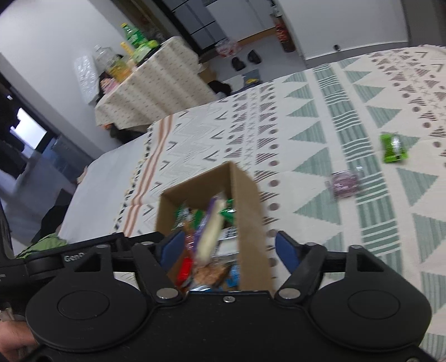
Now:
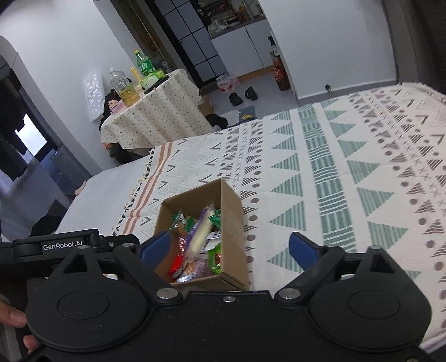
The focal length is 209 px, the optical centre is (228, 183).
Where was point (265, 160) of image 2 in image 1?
[281, 130]
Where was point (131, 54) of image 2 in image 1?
[120, 28]
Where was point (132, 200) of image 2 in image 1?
[133, 185]
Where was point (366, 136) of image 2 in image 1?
[399, 103]
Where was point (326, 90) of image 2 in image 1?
[335, 50]
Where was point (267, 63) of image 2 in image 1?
[268, 25]
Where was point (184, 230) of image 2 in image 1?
[191, 228]
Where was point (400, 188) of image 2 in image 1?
[444, 171]
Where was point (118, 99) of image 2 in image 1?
[110, 77]
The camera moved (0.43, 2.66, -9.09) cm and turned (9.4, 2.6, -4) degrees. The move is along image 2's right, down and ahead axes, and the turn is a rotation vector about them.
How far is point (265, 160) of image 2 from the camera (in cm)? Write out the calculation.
Same point in image 1: (281, 130)
Lens distortion: small
Corrected for the turn = (281, 130) rotated by (-9.4, -2.6, 4) degrees = (272, 169)
Shift in y = 169 - 160 = 9 px, too small to triangulate
Depth ≈ 54.1 cm
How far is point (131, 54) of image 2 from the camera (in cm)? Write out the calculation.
Same point in image 1: (120, 28)
Lens distortion: too large to triangulate
Depth ≈ 143.5 cm
